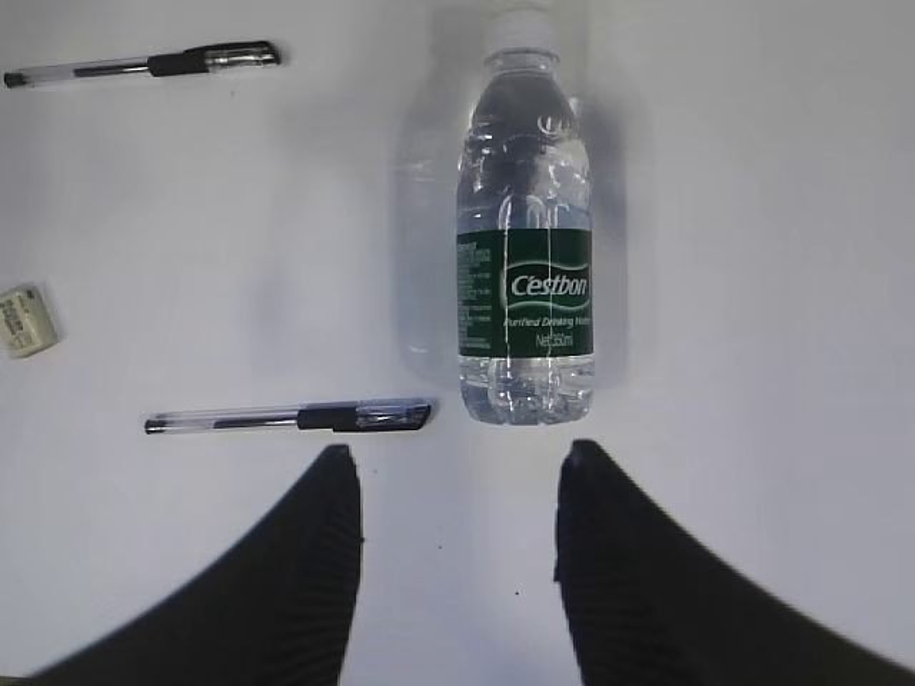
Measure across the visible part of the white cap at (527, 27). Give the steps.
Actual size ~ 2.8 cm
Edges: (488, 27), (552, 27)
Size in the image = 552 - 488 = 64 px
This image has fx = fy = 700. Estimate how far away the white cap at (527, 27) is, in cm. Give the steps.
Depth = focal length * actual size / size in the image = 700 * 2.8 / 64 = 30.6 cm
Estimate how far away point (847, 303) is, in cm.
32.2
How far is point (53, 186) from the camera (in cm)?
37.7
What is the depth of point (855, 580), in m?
0.33
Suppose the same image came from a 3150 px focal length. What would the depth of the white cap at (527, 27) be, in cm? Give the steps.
Depth = focal length * actual size / size in the image = 3150 * 2.8 / 64 = 137.8 cm
